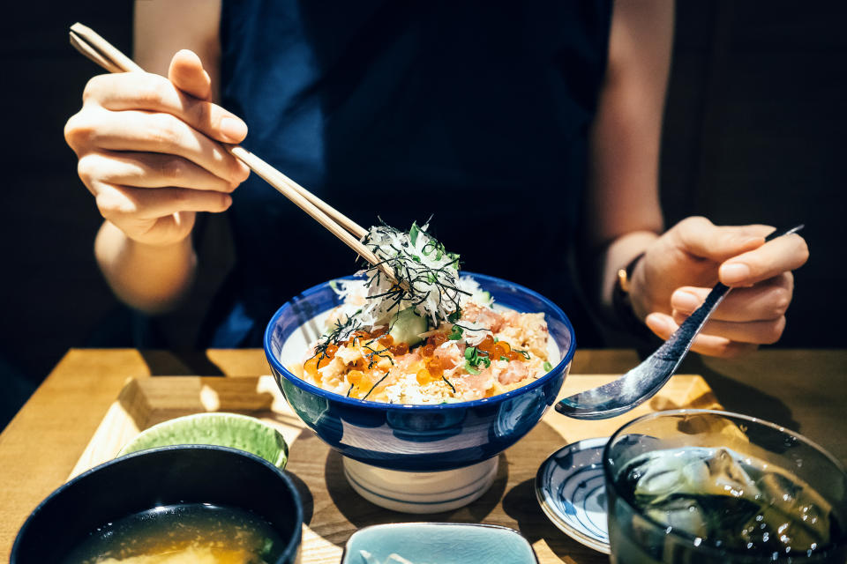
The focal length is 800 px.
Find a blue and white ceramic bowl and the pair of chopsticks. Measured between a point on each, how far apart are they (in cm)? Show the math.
Blue and white ceramic bowl: pixel (416, 426), depth ~ 33.7 cm
Pair of chopsticks: pixel (248, 158), depth ~ 40.6 cm
Difference in the image plane ~ 15.2 cm
Depth difference = 40.6 - 33.7 = 6.9 cm
Distance = sqrt(difference in the image plane**2 + depth difference**2) = sqrt(15.2**2 + 6.9**2) = 16.7 cm
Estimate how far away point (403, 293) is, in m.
0.404
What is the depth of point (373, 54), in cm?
56.7
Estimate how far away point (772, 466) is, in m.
0.318
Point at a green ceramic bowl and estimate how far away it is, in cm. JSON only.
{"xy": [214, 435], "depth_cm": 40.8}
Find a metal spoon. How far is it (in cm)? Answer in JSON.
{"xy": [651, 366], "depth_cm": 42.0}
